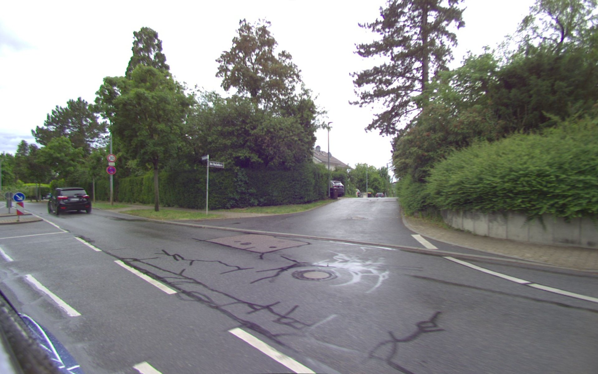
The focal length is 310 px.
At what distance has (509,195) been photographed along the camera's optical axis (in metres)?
8.11

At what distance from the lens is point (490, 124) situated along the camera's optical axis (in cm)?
1151

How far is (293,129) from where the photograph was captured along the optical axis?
62.6 ft

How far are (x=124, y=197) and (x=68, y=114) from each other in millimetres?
18460

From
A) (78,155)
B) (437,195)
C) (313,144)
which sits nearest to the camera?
(437,195)

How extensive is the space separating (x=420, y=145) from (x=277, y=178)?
9.11 metres

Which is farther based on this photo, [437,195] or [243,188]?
[243,188]

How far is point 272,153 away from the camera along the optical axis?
791 inches

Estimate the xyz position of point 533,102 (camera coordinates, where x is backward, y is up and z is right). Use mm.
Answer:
(-12522, 3275, 9624)

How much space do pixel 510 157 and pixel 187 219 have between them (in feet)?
41.4

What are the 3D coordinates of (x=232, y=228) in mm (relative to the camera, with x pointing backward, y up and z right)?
(-11693, -1561, -2332)

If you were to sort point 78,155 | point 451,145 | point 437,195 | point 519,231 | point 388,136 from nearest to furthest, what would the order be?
point 519,231
point 437,195
point 451,145
point 388,136
point 78,155

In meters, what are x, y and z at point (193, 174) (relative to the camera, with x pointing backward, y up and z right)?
(-20.13, 0.71, -6.54)

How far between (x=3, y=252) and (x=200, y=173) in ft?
40.4

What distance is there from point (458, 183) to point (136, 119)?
48.0ft

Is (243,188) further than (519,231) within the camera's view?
Yes

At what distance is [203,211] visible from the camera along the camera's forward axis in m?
18.2

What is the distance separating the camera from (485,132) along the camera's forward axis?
11.6 m

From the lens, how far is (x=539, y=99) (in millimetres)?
10482

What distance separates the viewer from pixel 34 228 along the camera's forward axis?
1235 centimetres

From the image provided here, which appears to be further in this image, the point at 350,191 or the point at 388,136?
the point at 350,191

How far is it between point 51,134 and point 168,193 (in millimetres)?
28247

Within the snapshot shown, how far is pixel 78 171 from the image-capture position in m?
32.7
